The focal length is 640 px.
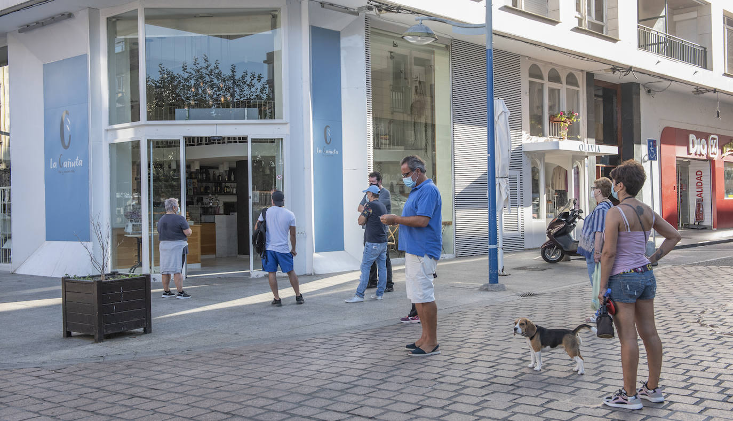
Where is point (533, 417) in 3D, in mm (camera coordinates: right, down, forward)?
(1119, 1387, 4262)

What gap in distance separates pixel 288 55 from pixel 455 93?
5450 millimetres

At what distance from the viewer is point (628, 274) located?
14.3 ft

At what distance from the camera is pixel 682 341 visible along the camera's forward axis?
6.50m

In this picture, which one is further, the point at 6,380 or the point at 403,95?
the point at 403,95

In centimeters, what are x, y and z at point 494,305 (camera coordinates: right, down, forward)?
(187, 139, 925)

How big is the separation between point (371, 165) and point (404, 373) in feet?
30.1

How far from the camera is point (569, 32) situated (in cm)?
1847

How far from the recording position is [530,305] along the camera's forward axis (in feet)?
30.3

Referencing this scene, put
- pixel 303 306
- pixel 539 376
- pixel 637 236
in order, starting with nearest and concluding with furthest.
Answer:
pixel 637 236
pixel 539 376
pixel 303 306

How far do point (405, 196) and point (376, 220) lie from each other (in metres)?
6.03

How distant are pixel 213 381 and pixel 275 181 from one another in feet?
25.4

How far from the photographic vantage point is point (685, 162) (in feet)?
90.8

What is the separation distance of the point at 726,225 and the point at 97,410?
29.6 m

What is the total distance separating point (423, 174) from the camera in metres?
6.46

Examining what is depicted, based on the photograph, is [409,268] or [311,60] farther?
[311,60]

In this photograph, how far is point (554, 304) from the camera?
365 inches

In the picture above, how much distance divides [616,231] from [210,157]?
12.6 metres

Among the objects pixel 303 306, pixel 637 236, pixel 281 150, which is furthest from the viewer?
pixel 281 150

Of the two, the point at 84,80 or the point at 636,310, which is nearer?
the point at 636,310

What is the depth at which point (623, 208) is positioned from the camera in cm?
446

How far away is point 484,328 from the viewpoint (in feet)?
24.5

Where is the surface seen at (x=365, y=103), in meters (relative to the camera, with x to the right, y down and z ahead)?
(-0.02, -2.36, 14.06)
